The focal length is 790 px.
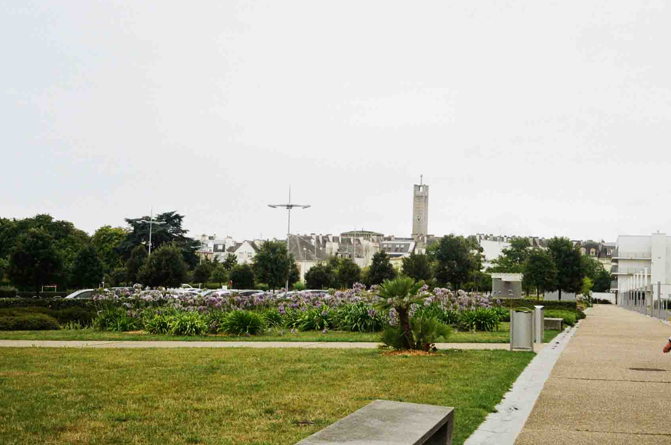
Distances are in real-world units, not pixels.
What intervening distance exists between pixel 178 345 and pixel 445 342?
6.24 metres

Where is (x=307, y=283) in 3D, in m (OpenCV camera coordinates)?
(-2.84, 6.10, 79.80)

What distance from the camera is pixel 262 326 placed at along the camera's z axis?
21.6 meters

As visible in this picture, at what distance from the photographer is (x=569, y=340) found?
886 inches

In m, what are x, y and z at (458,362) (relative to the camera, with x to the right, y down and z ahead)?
(2.17, 2.46, 13.94)

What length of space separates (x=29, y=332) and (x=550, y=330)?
16.8 m

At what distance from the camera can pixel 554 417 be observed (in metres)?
8.56

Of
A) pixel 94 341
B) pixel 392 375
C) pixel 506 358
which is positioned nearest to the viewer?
pixel 392 375

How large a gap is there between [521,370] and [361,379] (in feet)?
10.7

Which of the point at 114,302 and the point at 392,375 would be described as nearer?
the point at 392,375

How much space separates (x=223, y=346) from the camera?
17393 mm

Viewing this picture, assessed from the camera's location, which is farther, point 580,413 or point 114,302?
point 114,302

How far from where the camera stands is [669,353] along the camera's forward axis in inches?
700

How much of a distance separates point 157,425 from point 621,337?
19.7 metres

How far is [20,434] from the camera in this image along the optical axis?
7.02m

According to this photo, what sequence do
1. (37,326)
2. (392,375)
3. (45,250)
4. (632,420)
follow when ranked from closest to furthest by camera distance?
(632,420), (392,375), (37,326), (45,250)

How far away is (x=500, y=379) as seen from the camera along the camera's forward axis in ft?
37.6

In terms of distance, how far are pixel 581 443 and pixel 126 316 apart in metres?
18.2

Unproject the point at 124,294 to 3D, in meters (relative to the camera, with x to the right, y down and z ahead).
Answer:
(-6.76, 2.32, 25.61)

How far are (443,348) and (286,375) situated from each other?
636cm

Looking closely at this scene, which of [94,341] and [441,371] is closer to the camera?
[441,371]

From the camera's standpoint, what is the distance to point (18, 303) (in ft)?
108

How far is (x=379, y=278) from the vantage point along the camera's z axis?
251 ft
